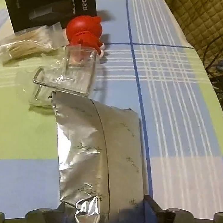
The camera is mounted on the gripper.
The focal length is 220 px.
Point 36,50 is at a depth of 277mm.
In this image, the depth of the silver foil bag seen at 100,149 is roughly 129mm.
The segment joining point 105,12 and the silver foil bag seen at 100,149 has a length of 305mm.
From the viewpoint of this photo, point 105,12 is 363mm away.
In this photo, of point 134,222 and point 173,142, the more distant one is point 173,142.
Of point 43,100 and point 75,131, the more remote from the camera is point 43,100.
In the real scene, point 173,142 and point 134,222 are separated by 102mm, point to point.
